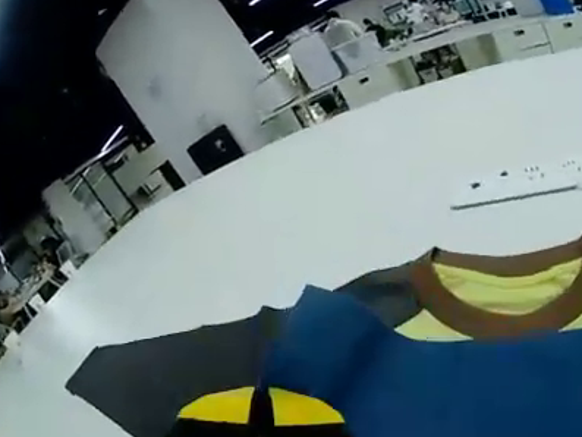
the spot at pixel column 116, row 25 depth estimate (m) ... 2.2
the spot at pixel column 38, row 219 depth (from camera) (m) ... 4.5
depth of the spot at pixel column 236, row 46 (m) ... 2.8
